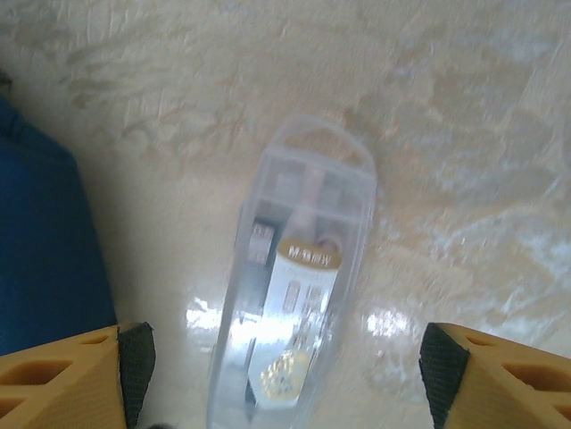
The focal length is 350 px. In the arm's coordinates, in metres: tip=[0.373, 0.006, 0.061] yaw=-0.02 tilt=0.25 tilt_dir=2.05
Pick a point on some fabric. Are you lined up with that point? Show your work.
Fabric: at (54, 286)
Where the gripper would land: (302, 282)
Offset right in the image: about -0.078 m
Offset up in the image: about 0.007 m
Image right, in the arm's axes = (cos(yaw), sin(yaw)) = (cos(-0.02), sin(-0.02)) = (1.000, -0.020)
Image up, in the arm's axes = (-sin(yaw), cos(yaw)) = (0.020, 1.000)
Move = offset right * image right + offset up * image up = -0.078 * (1.000, -0.020) + 0.007 * (0.020, 1.000) = (-0.078, 0.009) m
Target = tip + move = (0.373, 0.006) + (-0.078, 0.009) = (0.295, 0.015) m
Length of the move = sqrt((-0.078)^2 + 0.009^2) = 0.079 m
Lined up (within 0.02 m)? 0.079 >= 0.02, so no
